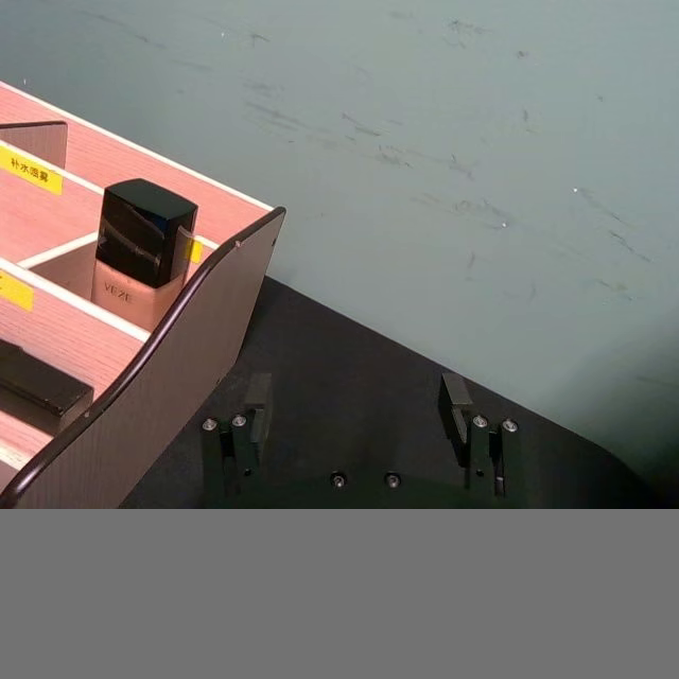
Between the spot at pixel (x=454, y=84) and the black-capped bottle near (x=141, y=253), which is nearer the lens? black-capped bottle near (x=141, y=253)
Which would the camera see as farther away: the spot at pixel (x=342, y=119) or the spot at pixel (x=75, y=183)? spot at pixel (x=342, y=119)
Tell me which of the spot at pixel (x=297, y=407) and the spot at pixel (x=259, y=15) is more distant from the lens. spot at pixel (x=259, y=15)
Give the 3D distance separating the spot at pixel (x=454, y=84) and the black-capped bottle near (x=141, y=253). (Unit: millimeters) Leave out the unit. 284
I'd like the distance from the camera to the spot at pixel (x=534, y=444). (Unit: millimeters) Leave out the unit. 367
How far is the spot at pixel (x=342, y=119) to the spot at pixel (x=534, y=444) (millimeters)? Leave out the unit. 341
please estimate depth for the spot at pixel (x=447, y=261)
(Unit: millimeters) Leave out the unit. 405
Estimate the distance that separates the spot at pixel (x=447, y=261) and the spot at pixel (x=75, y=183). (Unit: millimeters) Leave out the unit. 310
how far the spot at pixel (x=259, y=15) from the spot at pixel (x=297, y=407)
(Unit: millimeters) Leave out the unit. 343
